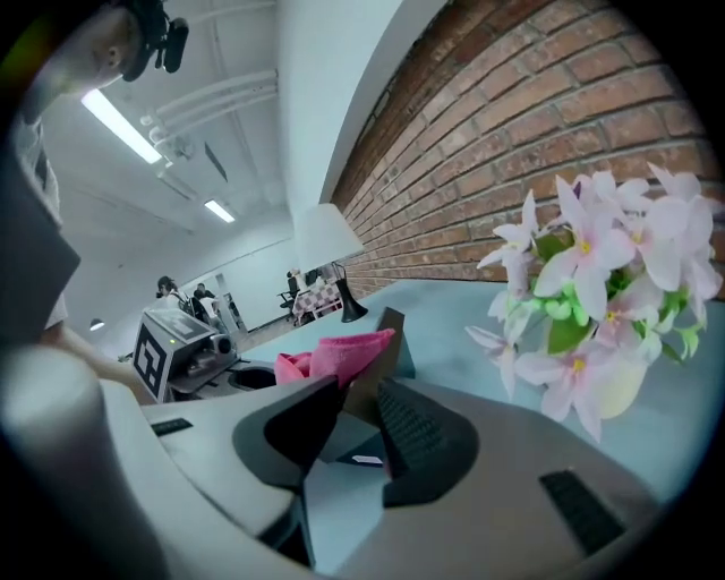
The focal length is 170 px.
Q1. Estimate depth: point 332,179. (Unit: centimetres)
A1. 88.8 cm or so.

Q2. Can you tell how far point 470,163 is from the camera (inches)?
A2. Looks like 12.3 in.

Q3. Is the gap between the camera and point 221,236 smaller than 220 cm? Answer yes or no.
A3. no

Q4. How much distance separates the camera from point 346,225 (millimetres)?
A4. Approximately 469 mm.

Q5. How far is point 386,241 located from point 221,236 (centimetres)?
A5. Looks like 498.5 cm.

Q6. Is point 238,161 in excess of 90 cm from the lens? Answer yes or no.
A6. yes

